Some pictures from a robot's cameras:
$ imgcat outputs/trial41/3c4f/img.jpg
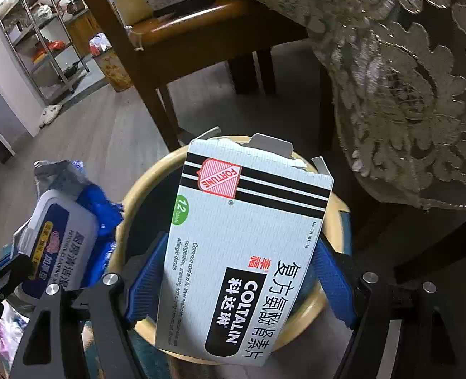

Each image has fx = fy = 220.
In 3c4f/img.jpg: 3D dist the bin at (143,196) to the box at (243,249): 0.22 meters
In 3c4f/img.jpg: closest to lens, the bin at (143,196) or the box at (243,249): the box
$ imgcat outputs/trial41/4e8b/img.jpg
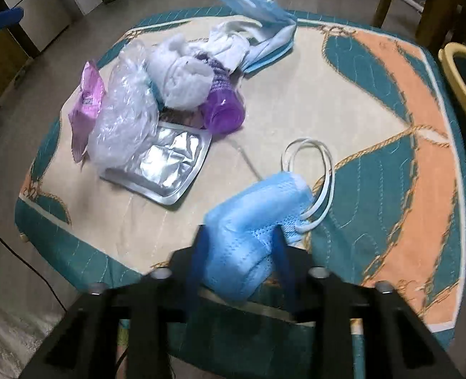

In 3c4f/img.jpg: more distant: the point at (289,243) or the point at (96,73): the point at (96,73)
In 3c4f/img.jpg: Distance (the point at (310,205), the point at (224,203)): 0.04 meters
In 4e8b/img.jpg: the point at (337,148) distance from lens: 0.15 meters
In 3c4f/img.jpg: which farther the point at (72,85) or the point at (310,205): the point at (72,85)
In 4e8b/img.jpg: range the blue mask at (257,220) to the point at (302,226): 0.03 meters
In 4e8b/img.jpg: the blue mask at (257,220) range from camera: 0.12 meters
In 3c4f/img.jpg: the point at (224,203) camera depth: 0.10 meters
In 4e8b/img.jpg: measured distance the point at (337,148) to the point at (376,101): 0.07 meters
